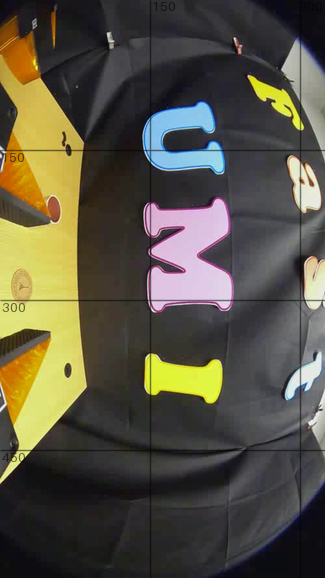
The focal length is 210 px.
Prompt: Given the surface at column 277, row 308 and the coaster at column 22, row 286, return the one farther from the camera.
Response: surface at column 277, row 308

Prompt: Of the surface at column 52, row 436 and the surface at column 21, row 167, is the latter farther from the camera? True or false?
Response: False.

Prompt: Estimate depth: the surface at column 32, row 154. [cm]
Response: 39.1

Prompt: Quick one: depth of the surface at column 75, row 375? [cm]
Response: 70.2

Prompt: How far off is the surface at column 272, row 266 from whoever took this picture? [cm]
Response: 62.7

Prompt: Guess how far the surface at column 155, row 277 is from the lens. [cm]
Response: 68.8

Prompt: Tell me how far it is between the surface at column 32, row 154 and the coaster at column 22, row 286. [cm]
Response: 37.9

